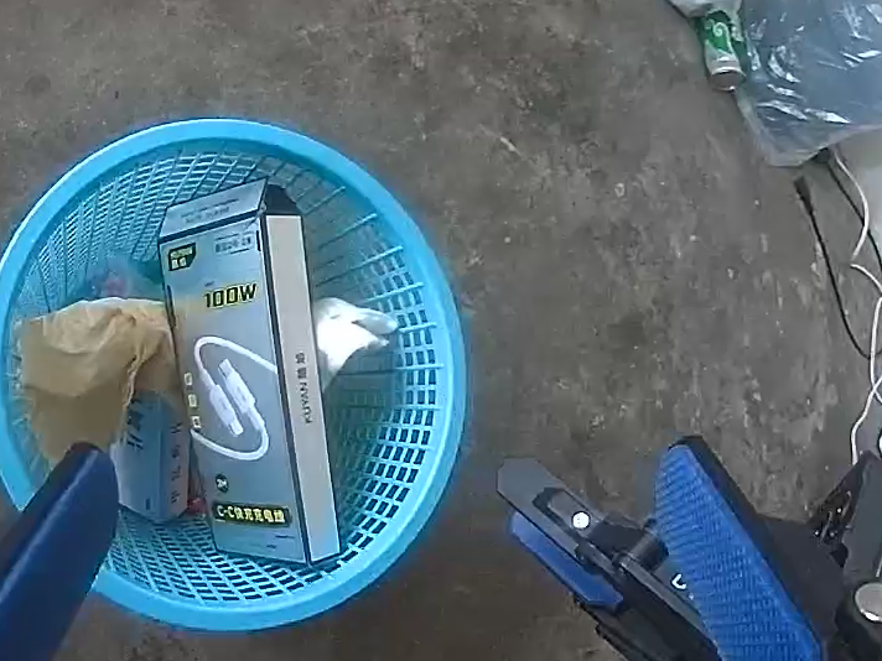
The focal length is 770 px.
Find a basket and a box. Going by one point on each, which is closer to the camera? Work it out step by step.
Basket: at (395, 410), depth ≈ 43.4 cm
Box: at (237, 275), depth ≈ 39.2 cm
Comparison: 39.2 < 43.4
Closer to the camera: box
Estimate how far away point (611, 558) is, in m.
0.22
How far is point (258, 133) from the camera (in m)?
0.40
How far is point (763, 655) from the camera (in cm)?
7.4
